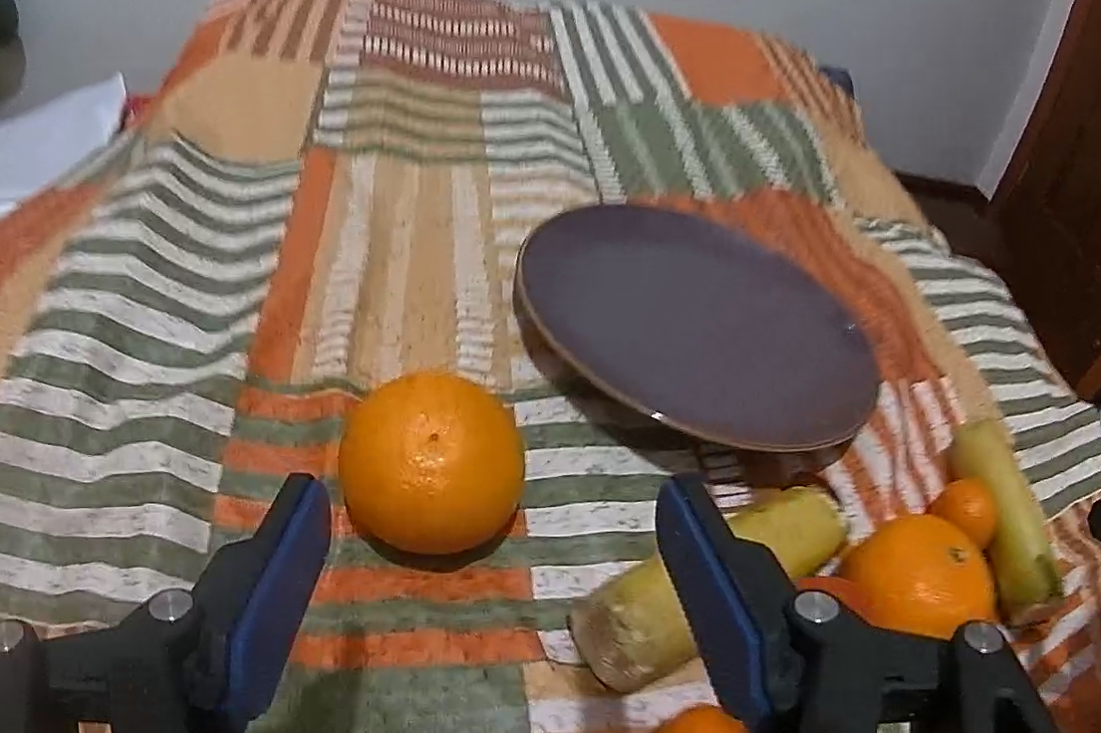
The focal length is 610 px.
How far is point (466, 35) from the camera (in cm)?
50.6
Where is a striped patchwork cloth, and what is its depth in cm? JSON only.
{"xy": [93, 392], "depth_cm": 21.2}
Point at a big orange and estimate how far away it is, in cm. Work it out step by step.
Position in the image: (430, 451)
Opposite edges: (338, 463), (524, 463)
Size in pixels = 524 - 338 = 186 px
Real size: about 6.2 cm
Depth = focal length * real size / size in pixels = 610 * 6.2 / 186 = 20.3 cm
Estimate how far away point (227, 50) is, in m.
0.41
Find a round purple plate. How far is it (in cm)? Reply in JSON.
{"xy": [674, 312], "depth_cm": 30.5}
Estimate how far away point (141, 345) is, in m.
0.24
